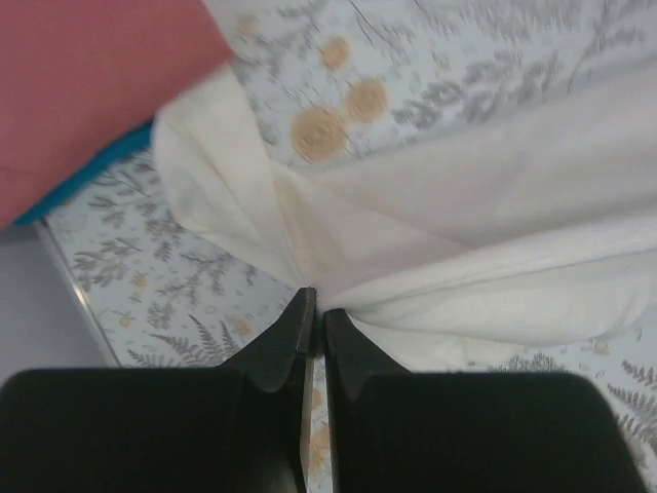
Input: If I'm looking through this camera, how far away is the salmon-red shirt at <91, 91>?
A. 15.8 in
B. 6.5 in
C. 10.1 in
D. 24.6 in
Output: C
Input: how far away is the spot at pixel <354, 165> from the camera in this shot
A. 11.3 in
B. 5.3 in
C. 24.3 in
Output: A
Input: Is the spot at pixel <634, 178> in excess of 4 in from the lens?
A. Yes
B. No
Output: A
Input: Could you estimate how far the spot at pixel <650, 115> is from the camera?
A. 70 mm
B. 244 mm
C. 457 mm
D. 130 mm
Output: B
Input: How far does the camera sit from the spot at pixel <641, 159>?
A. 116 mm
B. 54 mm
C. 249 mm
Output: C
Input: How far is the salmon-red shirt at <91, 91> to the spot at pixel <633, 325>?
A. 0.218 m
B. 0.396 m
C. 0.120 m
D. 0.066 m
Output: B
